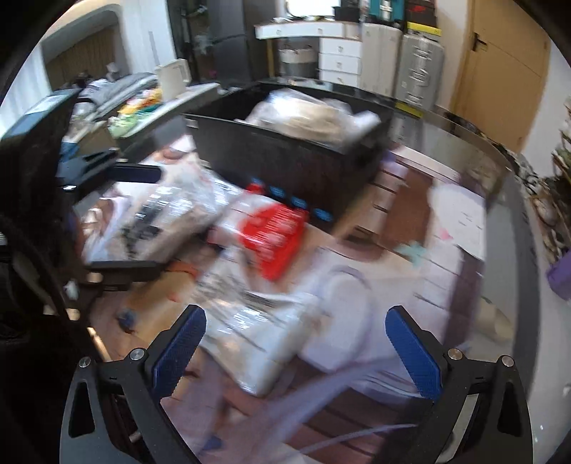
Question: Where in the image do you see a white pouch, and how far from the camera (in inches)?
Answer: column 263, row 342, 4.6 in

